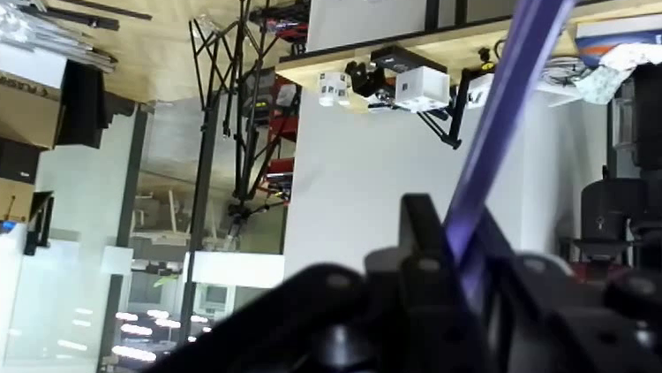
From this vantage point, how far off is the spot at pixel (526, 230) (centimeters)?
215.8 cm.

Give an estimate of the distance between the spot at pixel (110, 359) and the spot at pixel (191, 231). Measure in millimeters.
1272 mm.

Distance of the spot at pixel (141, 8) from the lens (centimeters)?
333.4 cm.

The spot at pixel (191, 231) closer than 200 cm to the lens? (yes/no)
No.

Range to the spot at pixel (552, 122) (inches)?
92.8 in.

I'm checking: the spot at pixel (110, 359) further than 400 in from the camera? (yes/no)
No.

